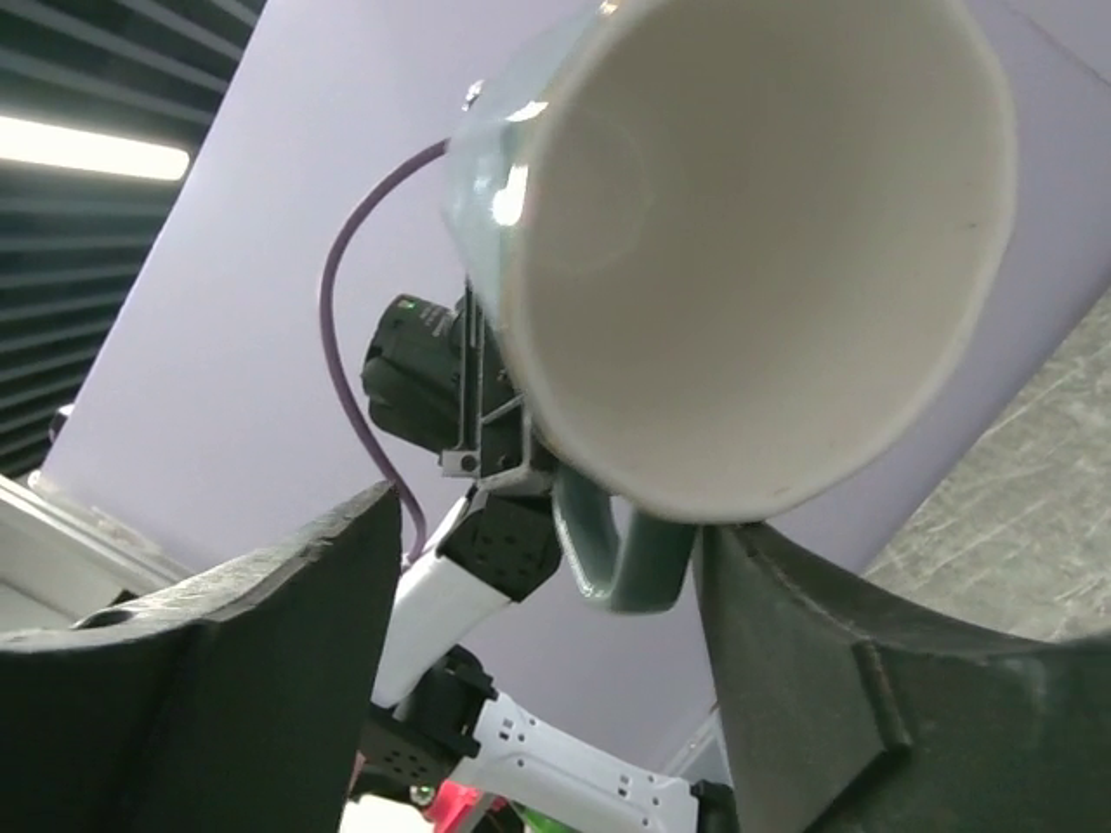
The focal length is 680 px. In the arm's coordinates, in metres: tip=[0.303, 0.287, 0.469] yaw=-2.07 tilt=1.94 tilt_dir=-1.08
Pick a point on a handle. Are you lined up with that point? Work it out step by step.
Handle: pixel (634, 573)
Spot straight below the gripper: (590, 528)
Error right in the image ≈ 0.003 m
Error up in the image ≈ -0.020 m
Image right, in the arm's axes = (cos(yaw), sin(yaw)) = (cos(-2.07), sin(-2.07)) = (-0.479, -0.878)
Image up, in the arm's axes = (-sin(yaw), cos(yaw)) = (0.878, -0.479)
Move = error right × image right + error up × image up = 0.003 × (-0.479, -0.878) + (-0.020) × (0.878, -0.479) = (-0.019, 0.007) m
Target = tip + move = (0.303, 0.287) + (-0.019, 0.007) = (0.284, 0.294) m
Length of the move = √((-0.019)² + 0.007²) = 0.02025 m
Lined up (within 0.02 m)? 0.02025 ≥ 0.02, so no
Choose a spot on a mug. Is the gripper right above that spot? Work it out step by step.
Mug: pixel (731, 212)
Spot straight below the gripper: (590, 528)
Error right in the image ≈ 0.073 m
Error up in the image ≈ 0.007 m
Image right, in the arm's axes = (cos(yaw), sin(yaw)) = (cos(-2.07), sin(-2.07)) = (-0.479, -0.878)
Image up, in the arm's axes = (-sin(yaw), cos(yaw)) = (0.878, -0.479)
Move = error right × image right + error up × image up = 0.073 × (-0.479, -0.878) + 0.007 × (0.878, -0.479) = (-0.029, -0.067) m
Target = tip + move = (0.303, 0.287) + (-0.029, -0.067) = (0.274, 0.220) m
Length of the move = √((-0.029)² + (-0.067)²) = 0.073 m
Lined up (within 0.02 m)? 0.073 ≥ 0.02, so no
